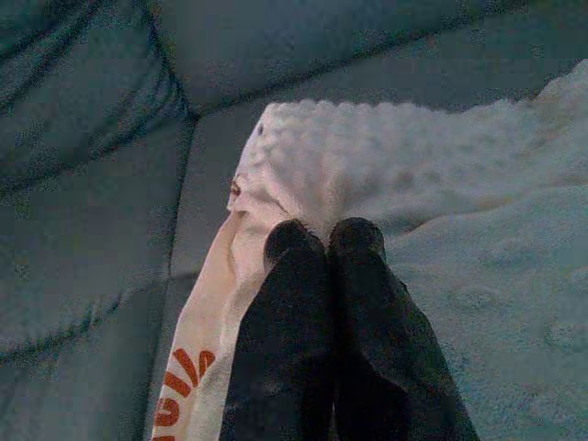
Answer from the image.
Measure the surface at (562, 415) to the surface at (47, 36), straight line. Write numbers in words.
Answer:
Sixty-two centimetres
Measure the surface at (566, 393) to the surface at (368, 260), straight line. Write numbers in words.
Answer:
Five centimetres
Measure the surface at (16, 285) to the surface at (419, 265), straight line. Write numbers in words.
Answer:
Forty-nine centimetres
